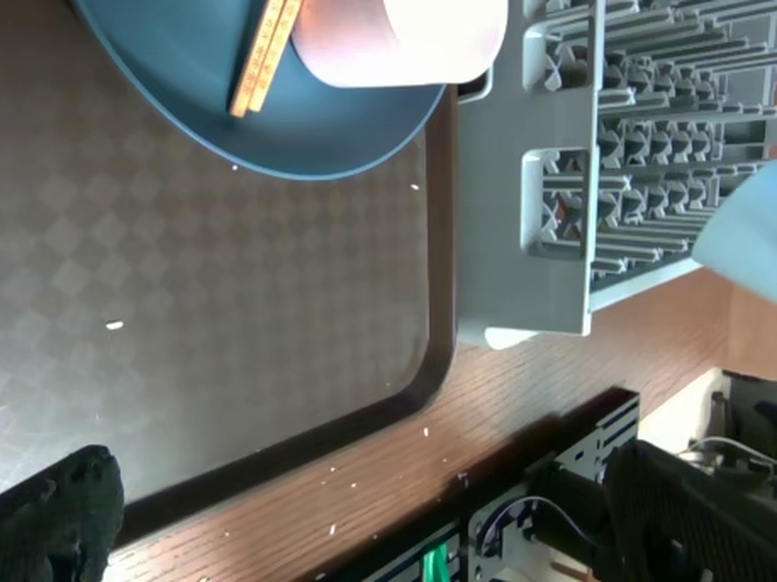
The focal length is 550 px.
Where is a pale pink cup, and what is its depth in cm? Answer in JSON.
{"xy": [396, 27], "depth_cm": 21.0}
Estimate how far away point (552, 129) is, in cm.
31.5
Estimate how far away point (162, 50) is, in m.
0.235
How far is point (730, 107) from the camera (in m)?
0.597
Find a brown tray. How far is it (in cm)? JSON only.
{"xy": [272, 279], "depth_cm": 29.2}
